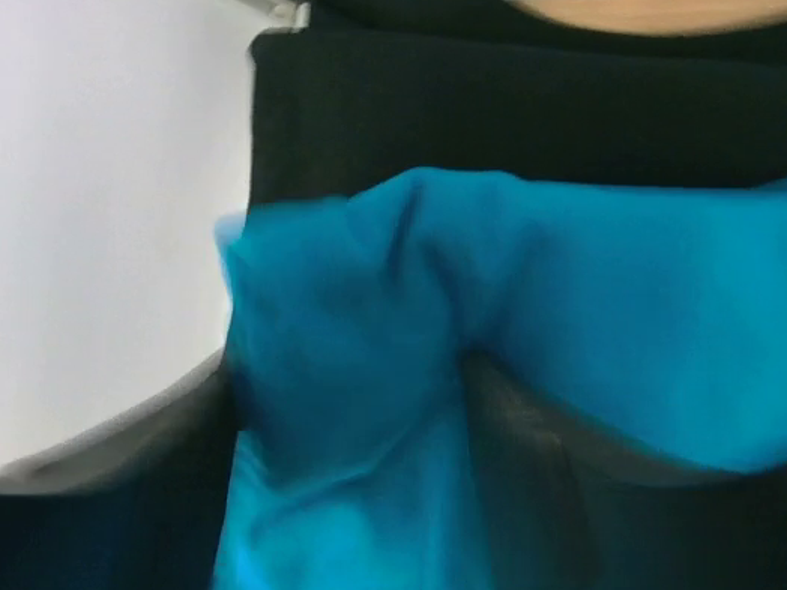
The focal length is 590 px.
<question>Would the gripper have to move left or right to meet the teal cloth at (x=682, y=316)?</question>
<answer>Right</answer>
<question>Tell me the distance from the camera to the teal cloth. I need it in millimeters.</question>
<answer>Around 119 millimetres</answer>
